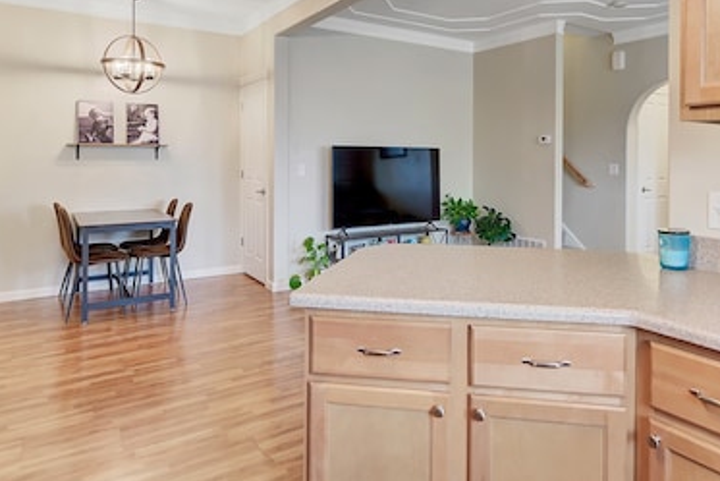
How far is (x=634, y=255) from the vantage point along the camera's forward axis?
2.00 m

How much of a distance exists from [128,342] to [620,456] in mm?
3518

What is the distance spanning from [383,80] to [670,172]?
434 centimetres

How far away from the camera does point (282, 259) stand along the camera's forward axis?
5426mm

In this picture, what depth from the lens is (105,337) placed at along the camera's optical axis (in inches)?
165

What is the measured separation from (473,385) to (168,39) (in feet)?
17.4

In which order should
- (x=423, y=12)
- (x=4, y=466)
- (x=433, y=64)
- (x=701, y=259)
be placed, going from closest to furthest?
(x=701, y=259)
(x=4, y=466)
(x=423, y=12)
(x=433, y=64)

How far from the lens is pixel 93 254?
4.68 m

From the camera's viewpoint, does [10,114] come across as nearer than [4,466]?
No

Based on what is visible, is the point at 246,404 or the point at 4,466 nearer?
the point at 4,466

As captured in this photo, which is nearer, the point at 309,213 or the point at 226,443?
the point at 226,443

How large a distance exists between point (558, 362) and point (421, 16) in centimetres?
456

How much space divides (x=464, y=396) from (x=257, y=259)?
456 cm

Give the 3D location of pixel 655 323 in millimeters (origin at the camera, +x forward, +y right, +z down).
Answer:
(1257, 702, 194)

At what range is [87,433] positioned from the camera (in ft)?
9.26

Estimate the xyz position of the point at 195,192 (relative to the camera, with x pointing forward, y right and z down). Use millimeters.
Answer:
(5954, -1699, -534)

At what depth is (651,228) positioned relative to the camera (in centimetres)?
563

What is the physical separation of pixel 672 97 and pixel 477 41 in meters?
4.70

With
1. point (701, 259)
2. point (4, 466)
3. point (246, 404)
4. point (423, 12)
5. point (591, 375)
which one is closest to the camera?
point (591, 375)

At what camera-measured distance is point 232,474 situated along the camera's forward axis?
95.5 inches

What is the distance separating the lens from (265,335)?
4.17 meters

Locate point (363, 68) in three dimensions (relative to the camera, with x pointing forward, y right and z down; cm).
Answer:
(567, 6, -183)

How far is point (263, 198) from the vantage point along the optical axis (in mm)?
5557
